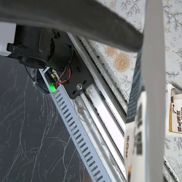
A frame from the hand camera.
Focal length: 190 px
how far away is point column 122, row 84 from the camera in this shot It's about 409 millimetres away.
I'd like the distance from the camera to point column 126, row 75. Roughly 405 millimetres from the viewpoint.
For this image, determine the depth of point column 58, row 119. Looks like 495 millimetres.
